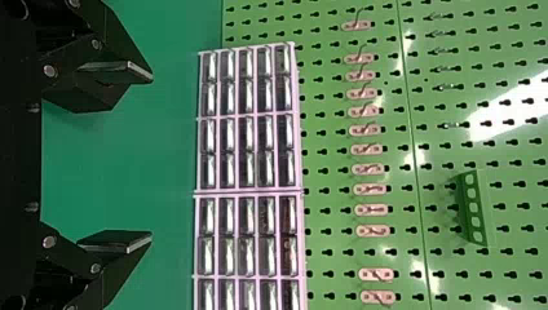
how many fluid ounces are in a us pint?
16 fluid ounces
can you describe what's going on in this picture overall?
a black two-fingered gripper is open on the left, over a plain green surface. next to it is a pale pink tray split into lots of small compartments, most with shiny silvery contents. on the right there's a green pegboard with a column of small pink pieces with hooks and a green block with holes in it.
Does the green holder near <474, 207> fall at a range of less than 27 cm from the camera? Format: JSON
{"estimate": false}
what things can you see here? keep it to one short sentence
a black gripper, a pale pink compartment tray, a green pegboard, a column of pink hook pieces and a green block with holes.
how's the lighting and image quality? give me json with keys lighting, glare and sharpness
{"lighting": "bright", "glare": "white reflections on the pegboard", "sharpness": "a bit soft and low-res"}
